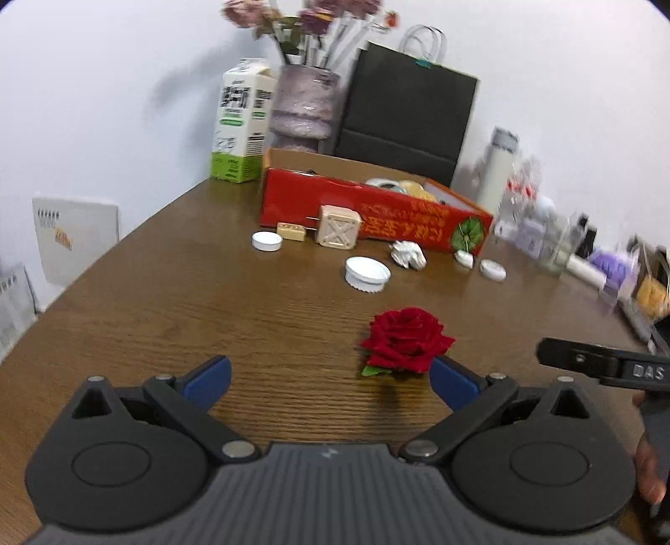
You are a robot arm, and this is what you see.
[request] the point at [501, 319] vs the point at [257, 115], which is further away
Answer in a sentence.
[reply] The point at [257, 115] sits farther back.
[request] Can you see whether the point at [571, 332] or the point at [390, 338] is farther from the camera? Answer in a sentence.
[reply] I think the point at [571, 332].
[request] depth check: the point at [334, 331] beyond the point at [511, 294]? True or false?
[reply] False.
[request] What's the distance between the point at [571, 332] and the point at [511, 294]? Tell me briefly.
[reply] Around 10.2 centimeters.
